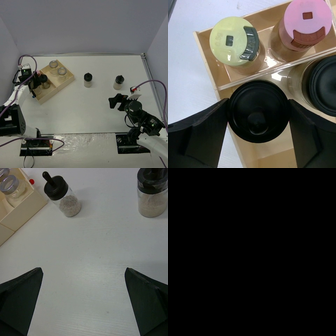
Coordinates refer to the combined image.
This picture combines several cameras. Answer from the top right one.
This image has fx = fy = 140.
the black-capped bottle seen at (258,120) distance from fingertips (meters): 0.046
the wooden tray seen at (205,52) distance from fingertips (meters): 0.089
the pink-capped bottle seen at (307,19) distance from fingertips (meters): 0.095
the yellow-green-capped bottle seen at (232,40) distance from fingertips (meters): 0.068
